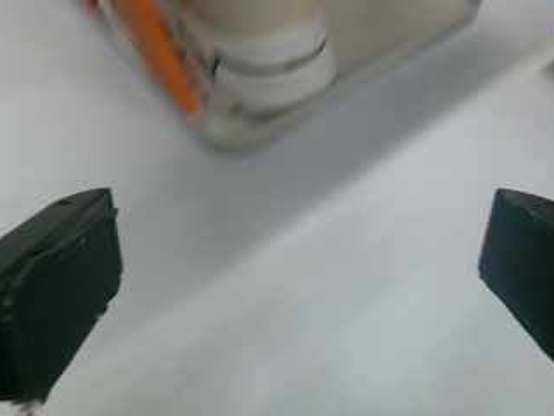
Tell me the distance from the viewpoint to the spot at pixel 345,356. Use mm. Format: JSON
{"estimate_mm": 154}

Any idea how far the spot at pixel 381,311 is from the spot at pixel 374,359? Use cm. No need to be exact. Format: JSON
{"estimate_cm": 2}

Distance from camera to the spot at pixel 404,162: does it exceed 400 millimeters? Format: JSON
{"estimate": false}

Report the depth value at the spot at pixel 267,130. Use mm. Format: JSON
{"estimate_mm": 202}

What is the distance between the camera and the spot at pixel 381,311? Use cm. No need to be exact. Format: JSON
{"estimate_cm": 16}

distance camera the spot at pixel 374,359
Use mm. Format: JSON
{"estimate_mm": 154}

